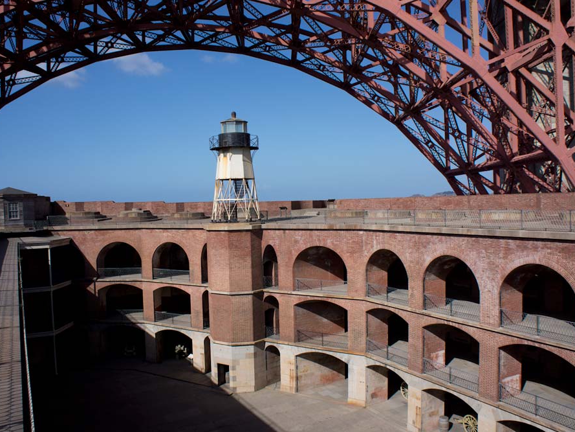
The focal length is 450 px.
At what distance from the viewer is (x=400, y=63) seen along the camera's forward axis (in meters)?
29.2

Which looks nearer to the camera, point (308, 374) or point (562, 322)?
point (562, 322)

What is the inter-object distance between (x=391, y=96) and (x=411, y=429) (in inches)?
933

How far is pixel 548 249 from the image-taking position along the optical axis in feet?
54.7

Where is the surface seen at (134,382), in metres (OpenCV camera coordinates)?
(-9.72, 10.53, 28.36)

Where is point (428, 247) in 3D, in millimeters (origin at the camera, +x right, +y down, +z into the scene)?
(6451, 1457, 20962)

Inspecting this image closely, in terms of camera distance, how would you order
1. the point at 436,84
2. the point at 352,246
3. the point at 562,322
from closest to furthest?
1. the point at 562,322
2. the point at 352,246
3. the point at 436,84

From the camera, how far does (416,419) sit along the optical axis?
71.9 feet

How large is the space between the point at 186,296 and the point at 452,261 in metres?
22.3

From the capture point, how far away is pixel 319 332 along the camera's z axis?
27.7 metres

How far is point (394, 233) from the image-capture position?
22.5 metres

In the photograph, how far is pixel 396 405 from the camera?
24.7 meters

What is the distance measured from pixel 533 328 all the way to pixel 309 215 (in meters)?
18.6

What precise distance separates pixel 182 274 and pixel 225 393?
31.2ft

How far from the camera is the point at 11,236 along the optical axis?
1246 inches

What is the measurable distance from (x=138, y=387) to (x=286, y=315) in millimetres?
10263

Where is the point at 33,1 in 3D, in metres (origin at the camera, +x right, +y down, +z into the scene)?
(-15.32, -12.89, 26.79)

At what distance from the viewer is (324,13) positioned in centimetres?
2817

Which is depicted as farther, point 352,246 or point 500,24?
point 500,24

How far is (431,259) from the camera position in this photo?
20.9 m

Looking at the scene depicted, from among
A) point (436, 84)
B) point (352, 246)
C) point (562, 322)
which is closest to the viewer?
point (562, 322)

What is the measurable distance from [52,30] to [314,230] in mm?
24261

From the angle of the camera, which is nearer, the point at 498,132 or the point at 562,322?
the point at 562,322
